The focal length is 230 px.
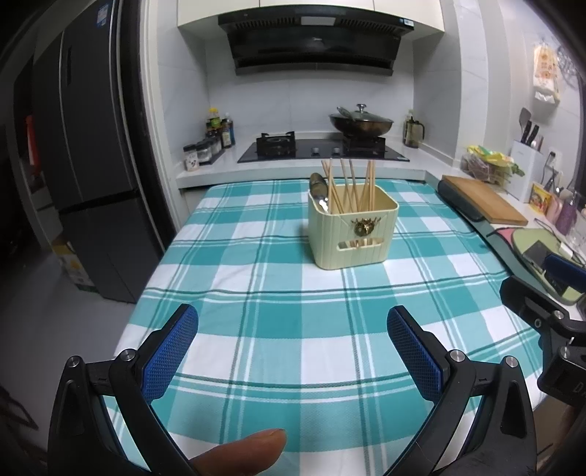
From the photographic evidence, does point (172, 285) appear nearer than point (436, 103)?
Yes

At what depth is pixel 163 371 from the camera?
0.230 ft

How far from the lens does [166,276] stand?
0.447 metres

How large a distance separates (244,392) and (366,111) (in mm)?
1461

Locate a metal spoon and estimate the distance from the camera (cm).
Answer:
(318, 187), 44.3 cm

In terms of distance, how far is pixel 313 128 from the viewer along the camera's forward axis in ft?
4.116

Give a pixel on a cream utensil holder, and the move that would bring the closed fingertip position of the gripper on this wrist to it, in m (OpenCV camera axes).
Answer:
[353, 231], offset (0.113, -0.055, 0.265)

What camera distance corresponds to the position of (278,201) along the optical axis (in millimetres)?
706

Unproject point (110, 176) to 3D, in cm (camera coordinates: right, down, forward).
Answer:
(-81.4, -29.8, 74.7)

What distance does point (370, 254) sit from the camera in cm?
43.6

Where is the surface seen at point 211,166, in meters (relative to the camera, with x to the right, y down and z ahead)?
(-0.348, -0.334, 0.904)

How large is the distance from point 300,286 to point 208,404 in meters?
0.263

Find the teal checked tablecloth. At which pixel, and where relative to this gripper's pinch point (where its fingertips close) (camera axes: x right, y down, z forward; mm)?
(278, 311), offset (-20, 82, 240)

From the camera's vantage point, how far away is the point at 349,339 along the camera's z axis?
319 millimetres

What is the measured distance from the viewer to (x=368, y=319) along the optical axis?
0.344m

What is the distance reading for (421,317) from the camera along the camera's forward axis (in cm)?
33.2

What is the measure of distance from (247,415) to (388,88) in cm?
158.4

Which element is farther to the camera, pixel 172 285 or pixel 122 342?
pixel 172 285

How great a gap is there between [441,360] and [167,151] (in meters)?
0.959

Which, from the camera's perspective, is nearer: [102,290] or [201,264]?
[201,264]
